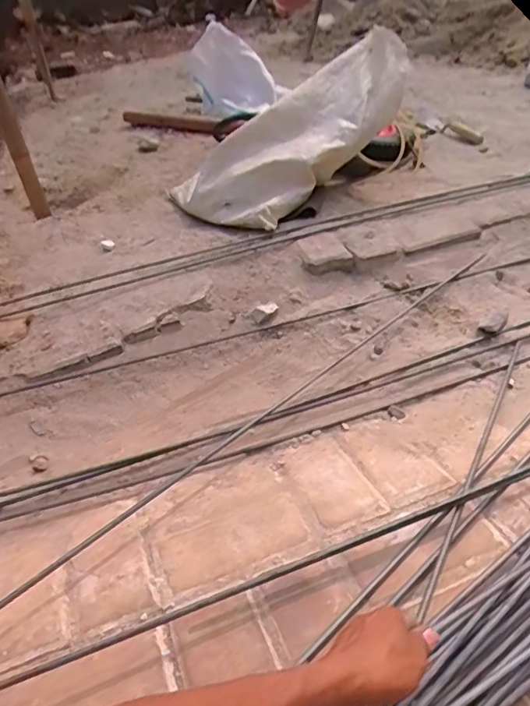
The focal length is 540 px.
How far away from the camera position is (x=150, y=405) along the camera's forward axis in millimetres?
954

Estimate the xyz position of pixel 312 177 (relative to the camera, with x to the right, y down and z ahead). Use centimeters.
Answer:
(11.4, -42.4, 129.9)

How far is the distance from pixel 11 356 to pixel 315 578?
27.90 inches

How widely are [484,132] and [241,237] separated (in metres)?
1.010

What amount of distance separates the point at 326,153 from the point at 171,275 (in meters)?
0.494

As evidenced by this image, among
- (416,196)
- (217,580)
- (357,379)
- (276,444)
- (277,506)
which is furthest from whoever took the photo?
(416,196)

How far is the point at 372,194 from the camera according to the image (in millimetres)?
1388

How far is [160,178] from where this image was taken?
1.624 m

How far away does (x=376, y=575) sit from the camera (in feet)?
2.080

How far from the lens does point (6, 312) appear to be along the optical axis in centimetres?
107.8

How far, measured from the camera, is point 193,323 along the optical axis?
3.520 ft

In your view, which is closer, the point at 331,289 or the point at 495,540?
the point at 495,540

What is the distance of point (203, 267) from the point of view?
1166 mm

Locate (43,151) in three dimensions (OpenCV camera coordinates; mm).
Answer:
(-935, -850, 2273)

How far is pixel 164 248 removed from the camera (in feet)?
4.225

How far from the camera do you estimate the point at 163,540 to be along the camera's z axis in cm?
71.5

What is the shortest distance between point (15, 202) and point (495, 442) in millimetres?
1568

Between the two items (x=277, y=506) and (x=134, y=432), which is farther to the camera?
(x=134, y=432)

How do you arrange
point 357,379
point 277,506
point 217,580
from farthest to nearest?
point 357,379
point 277,506
point 217,580

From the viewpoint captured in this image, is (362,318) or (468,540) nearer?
(468,540)

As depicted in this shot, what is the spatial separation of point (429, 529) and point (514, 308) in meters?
0.594

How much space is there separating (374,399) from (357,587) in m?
0.353

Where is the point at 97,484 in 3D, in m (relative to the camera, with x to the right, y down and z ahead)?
(-0.253, 0.198, 0.814)
